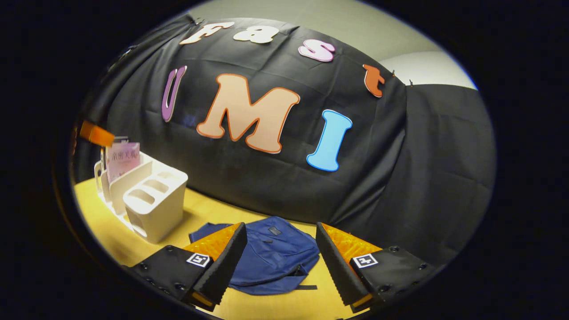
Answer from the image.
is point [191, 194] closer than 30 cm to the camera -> no
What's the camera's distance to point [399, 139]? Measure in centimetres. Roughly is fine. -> Roughly 72 cm from the viewpoint.
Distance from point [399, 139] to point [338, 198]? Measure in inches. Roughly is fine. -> 25 in or so.
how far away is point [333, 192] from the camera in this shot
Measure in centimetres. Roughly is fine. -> 71 cm from the camera.
